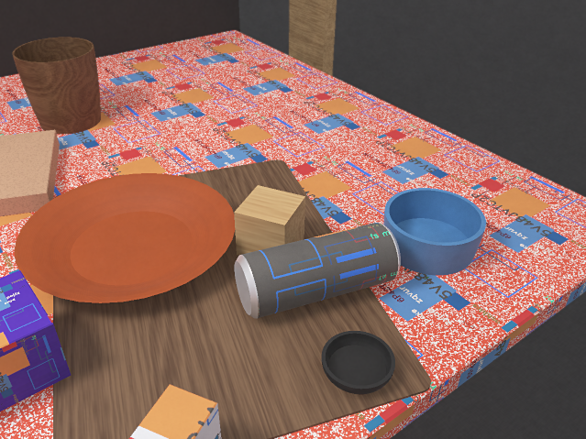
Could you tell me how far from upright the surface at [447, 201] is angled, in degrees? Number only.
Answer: 3
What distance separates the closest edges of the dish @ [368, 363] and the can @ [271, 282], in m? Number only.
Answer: 0.04
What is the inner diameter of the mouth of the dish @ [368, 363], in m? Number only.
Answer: 0.05
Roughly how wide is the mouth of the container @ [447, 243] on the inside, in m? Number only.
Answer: 0.09
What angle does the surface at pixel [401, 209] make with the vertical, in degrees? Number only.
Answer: 5
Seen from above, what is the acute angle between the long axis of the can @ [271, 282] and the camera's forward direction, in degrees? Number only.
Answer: 67
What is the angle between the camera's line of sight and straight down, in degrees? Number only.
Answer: 54
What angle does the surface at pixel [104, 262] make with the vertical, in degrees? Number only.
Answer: 90
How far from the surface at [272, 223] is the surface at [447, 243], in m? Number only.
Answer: 0.15
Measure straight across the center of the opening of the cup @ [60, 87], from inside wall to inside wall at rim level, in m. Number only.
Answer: 0.09
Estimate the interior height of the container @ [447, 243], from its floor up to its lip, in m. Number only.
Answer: 0.03
